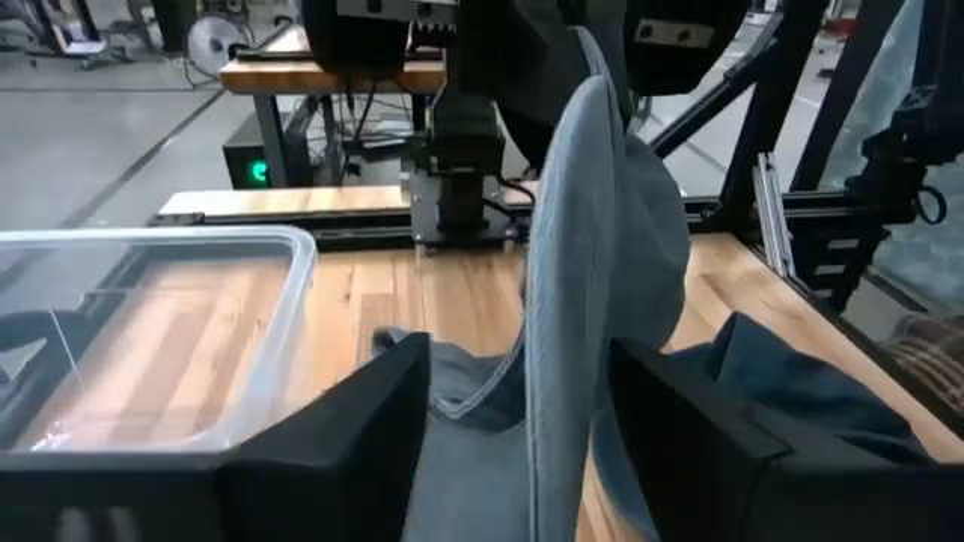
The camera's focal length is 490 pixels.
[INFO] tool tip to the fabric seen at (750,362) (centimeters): 34
